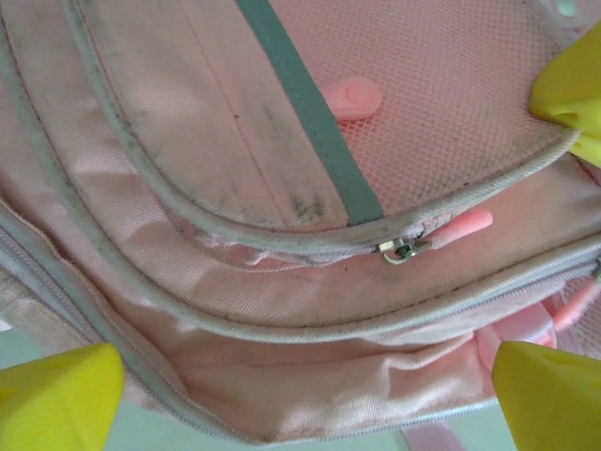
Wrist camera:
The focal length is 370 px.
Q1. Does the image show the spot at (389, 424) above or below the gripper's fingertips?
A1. Below

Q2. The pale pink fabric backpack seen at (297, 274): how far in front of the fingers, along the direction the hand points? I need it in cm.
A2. About 3.8 cm

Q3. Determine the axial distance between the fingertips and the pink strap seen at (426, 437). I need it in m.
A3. About 0.061 m

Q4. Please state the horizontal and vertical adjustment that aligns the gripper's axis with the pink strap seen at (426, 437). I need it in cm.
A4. 6.7 cm right; 12.4 cm down

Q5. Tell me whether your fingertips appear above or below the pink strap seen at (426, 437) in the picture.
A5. Above

